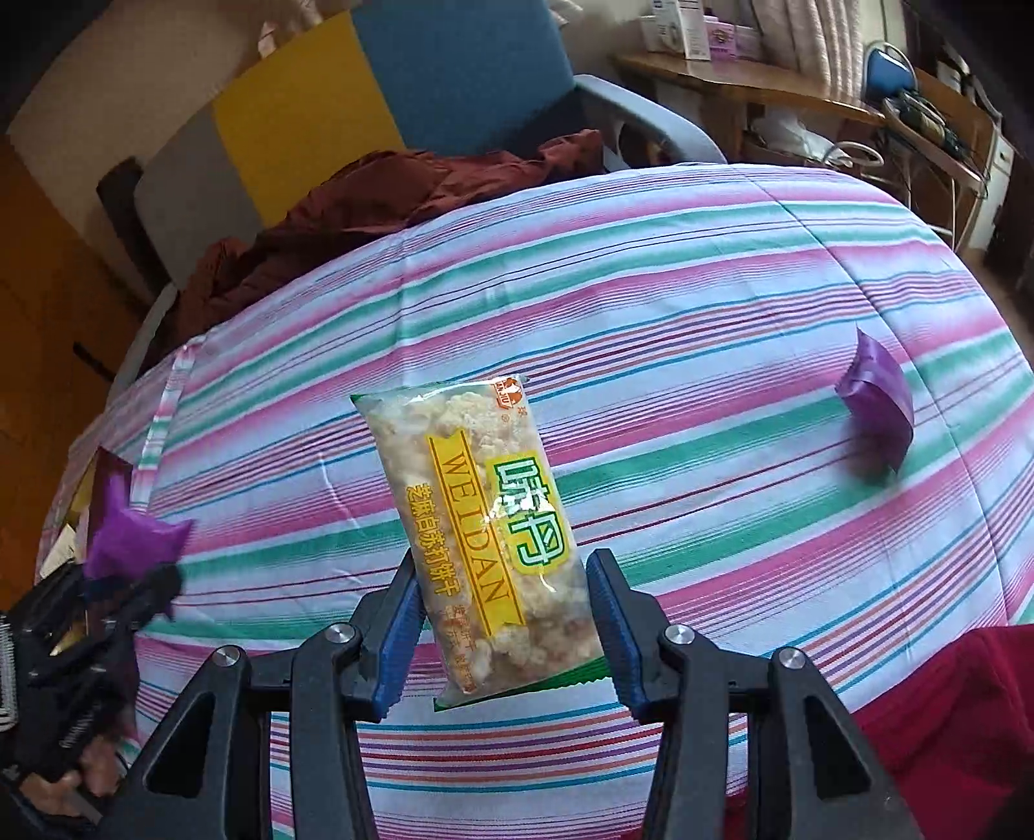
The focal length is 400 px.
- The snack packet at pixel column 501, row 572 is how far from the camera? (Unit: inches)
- About 4 inches.
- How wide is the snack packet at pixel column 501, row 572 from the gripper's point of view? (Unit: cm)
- It measures about 5 centimeters.
